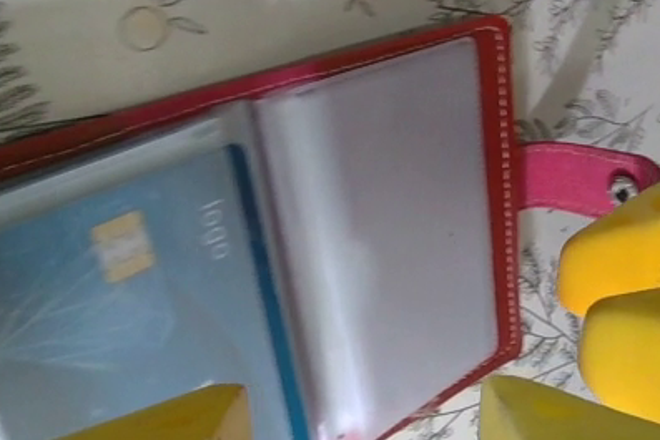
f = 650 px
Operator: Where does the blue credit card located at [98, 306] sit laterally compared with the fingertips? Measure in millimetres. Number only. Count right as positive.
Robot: -45
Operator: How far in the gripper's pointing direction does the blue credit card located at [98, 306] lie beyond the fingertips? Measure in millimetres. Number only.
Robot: 18
